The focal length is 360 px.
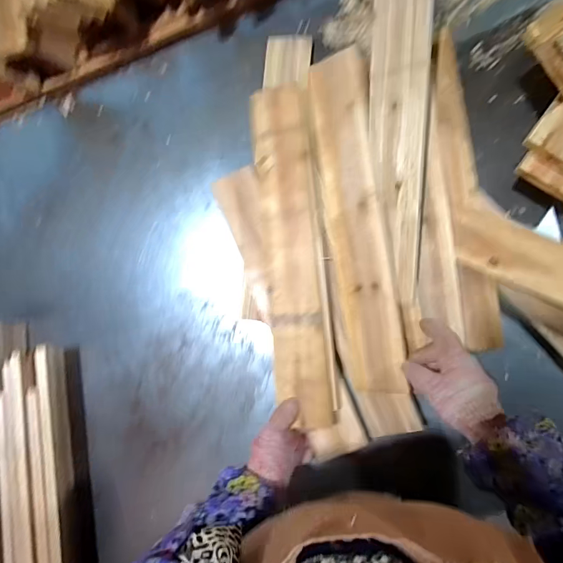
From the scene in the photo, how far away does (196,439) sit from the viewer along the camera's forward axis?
0.603m

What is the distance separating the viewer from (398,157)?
0.500m

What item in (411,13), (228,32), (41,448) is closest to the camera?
(411,13)

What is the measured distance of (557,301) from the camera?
490mm

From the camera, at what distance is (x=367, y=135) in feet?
1.708

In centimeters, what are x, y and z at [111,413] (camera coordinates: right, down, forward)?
(-29.5, 22.9, 61.6)

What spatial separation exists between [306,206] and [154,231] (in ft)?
0.956

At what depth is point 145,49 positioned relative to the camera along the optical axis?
0.657 metres

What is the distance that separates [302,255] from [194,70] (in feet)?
1.362

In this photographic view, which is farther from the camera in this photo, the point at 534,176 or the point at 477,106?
the point at 477,106

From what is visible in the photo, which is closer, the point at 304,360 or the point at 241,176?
the point at 304,360

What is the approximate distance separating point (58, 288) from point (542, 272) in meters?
0.789

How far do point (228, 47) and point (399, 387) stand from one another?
0.645 metres

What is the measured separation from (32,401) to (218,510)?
1.178 feet

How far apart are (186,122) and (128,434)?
0.560 m

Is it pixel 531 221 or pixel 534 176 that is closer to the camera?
pixel 534 176

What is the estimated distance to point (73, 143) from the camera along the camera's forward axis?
0.669 metres

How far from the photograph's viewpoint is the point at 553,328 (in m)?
0.528

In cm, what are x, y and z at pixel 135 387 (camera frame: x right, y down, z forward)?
(-25.6, 18.6, 62.1)

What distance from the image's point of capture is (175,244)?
64.2cm

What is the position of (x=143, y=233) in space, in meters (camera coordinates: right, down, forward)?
(-0.252, -0.087, 0.650)

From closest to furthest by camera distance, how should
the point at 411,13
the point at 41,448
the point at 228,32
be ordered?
the point at 411,13
the point at 41,448
the point at 228,32

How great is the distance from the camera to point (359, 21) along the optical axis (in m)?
0.608
